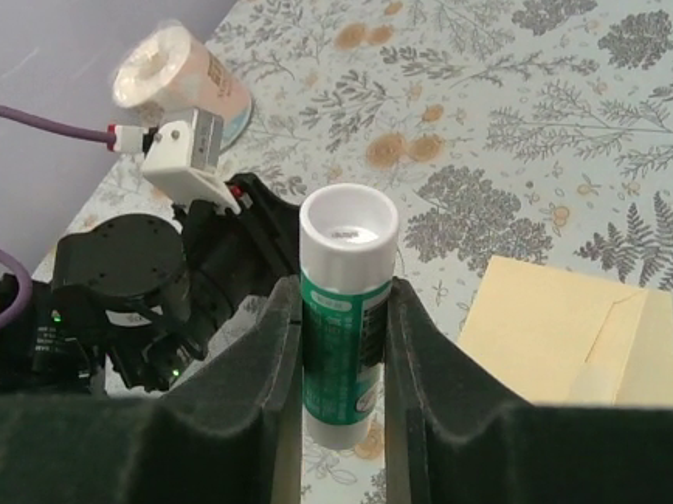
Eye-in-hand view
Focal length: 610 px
### Which is closer: pixel <352, 337>, pixel <531, 323>? Use a full sentence.
The nearer to the camera, of pixel <352, 337> and pixel <531, 323>, is pixel <352, 337>.

### If you stretched a string from pixel <276, 203> straight to pixel <531, 323>, how long would it be? Tell me briefly.
Straight-line distance, pixel <276, 203> to pixel <531, 323>: 20cm.

### Give me the range from the camera to pixel <151, 245>. Use a full sentence.
Looking through the camera, pixel <151, 245> is about 34cm away.

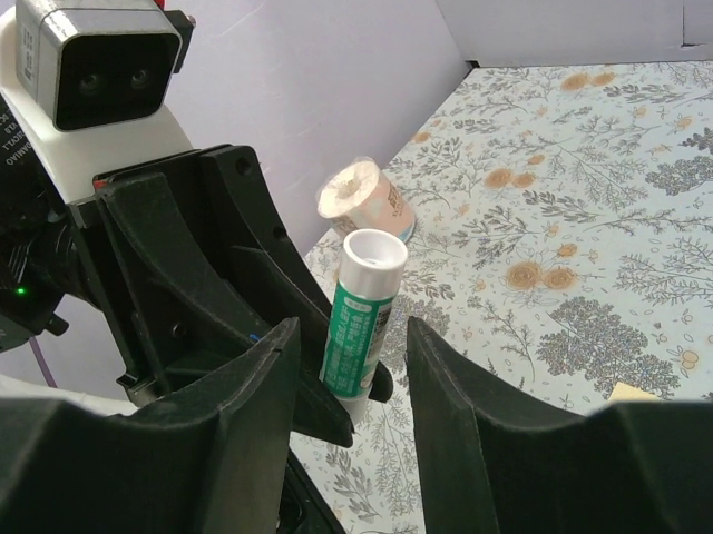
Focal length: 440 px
### Which is closer: pixel <47, 56>, pixel <644, 226>? Use a full sentence.
The nearer to the camera, of pixel <47, 56> and pixel <644, 226>, is pixel <47, 56>.

### If you stretched a string from pixel <187, 353> straight to pixel <626, 235>, how long would it be? Tell me briefly.
Straight-line distance, pixel <187, 353> to pixel <626, 235>: 46cm.

### Give me the range from the camera to pixel <44, 187>. Use a full sentence.
Looking through the camera, pixel <44, 187> is about 20cm away.

